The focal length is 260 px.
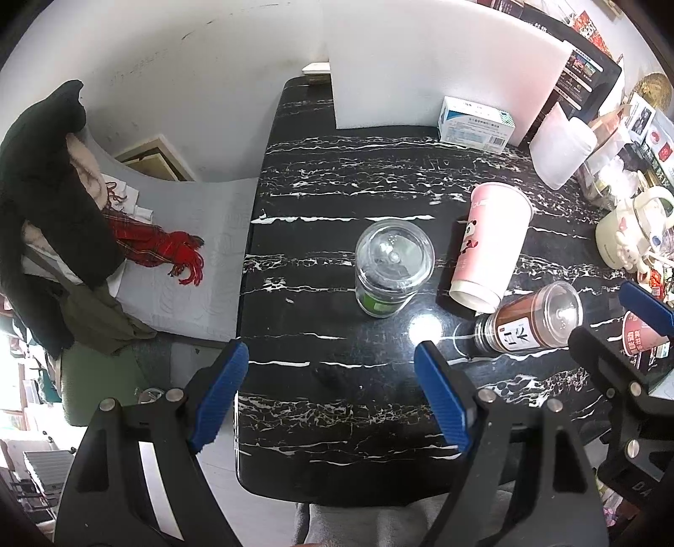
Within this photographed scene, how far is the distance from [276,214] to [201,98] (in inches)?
19.87

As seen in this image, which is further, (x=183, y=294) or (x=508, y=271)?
(x=183, y=294)

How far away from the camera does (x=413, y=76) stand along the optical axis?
0.979 feet

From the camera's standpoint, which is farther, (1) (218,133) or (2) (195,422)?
(1) (218,133)

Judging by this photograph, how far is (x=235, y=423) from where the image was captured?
0.272 m

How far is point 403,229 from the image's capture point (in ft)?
0.616

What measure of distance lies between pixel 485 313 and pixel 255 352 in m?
0.282

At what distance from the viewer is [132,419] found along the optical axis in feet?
0.188

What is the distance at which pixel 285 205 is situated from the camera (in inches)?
14.23

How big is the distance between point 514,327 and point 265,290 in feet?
0.962

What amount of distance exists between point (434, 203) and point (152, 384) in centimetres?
119.9

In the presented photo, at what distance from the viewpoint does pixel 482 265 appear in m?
0.241

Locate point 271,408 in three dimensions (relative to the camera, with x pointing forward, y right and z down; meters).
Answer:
(0.274, -0.073, 0.167)

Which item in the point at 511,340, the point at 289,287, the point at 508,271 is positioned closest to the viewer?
the point at 511,340

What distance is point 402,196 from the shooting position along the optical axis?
0.349 metres

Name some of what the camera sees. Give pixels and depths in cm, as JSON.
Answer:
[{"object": "green-labelled jar", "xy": [390, 272], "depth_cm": 18.2}, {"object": "brown-labelled jar", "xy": [529, 322], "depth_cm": 18.4}]

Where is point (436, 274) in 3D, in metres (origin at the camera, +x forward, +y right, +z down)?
(0.308, 0.132, 0.007)

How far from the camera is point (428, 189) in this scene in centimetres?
35.0
